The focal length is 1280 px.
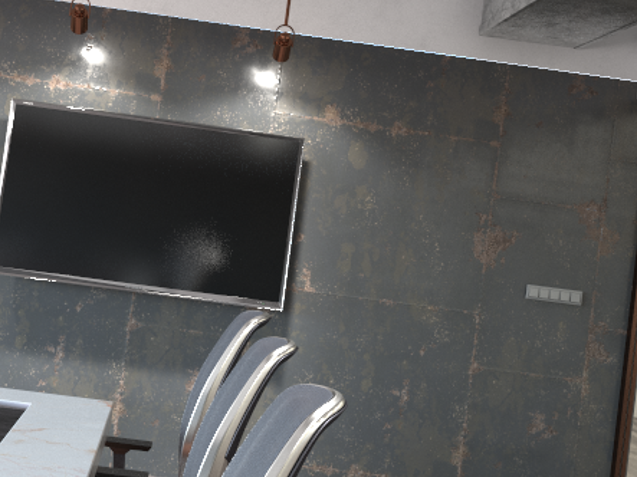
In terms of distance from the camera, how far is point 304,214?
7.14 meters

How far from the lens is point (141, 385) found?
278 inches

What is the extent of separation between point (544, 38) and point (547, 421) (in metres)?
2.15

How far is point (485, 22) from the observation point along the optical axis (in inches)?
279

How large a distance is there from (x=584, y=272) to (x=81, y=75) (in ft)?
9.97

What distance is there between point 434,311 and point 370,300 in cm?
37

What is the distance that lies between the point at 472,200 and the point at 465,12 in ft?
3.50

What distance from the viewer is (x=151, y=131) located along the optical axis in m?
6.91

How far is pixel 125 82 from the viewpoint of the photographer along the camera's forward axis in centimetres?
701

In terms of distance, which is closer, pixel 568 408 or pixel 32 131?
pixel 32 131

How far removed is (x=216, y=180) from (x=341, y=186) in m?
0.72

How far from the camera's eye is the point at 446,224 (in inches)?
284

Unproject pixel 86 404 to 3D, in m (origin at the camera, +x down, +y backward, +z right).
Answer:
(0.58, -4.45, -0.81)

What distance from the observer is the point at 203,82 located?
706 cm

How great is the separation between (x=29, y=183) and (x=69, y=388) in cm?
115

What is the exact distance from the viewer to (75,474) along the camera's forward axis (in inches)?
130

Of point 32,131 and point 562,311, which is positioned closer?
point 32,131

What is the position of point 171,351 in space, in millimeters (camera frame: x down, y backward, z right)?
(623, -7071, -813)

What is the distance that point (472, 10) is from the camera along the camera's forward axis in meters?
7.22

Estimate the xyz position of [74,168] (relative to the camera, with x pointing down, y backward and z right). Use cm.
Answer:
(-38, -687, -133)
